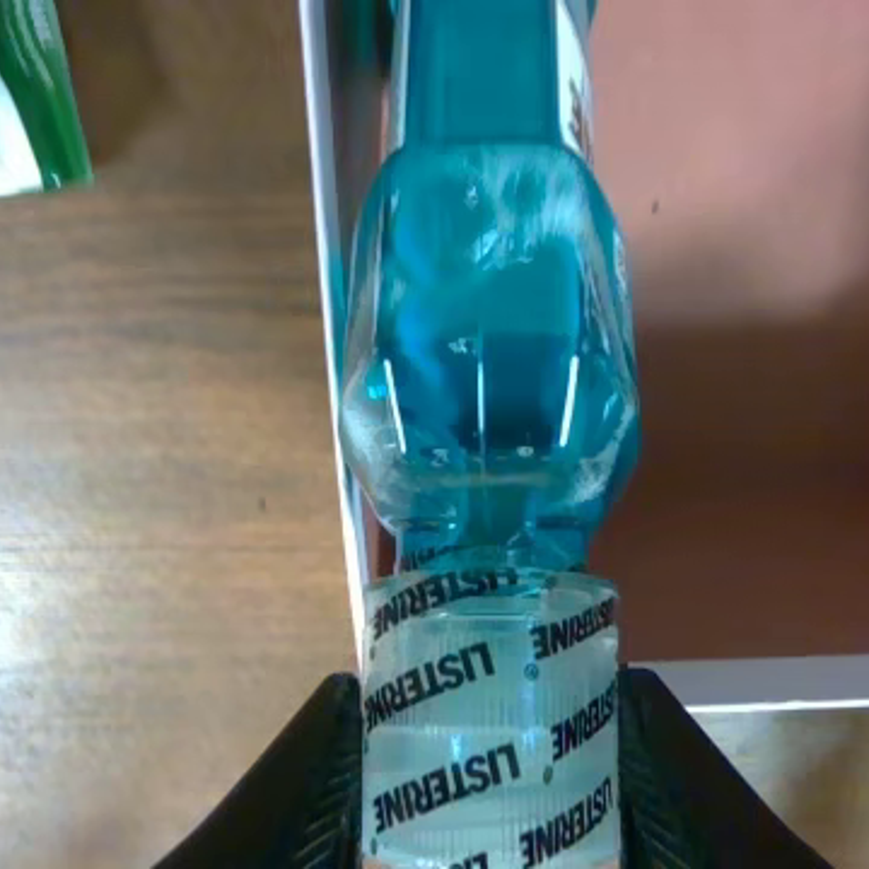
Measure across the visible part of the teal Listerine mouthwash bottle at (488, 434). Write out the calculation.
Physical span ≈ 3.3 cm
Endpoints: (341, 434), (638, 434)
Apparent span = 638 − 341 = 297 px
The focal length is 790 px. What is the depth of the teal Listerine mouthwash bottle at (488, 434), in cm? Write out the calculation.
Depth = focal length × physical span ÷ apparent span = 790 × 3.3 ÷ 297 = 8.8 cm
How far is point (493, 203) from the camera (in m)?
0.085
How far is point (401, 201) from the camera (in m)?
0.084
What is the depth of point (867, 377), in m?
0.223
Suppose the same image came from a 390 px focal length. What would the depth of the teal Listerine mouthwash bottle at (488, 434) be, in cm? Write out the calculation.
Depth = focal length × physical span ÷ apparent span = 390 × 3.3 ÷ 297 = 4.3 cm
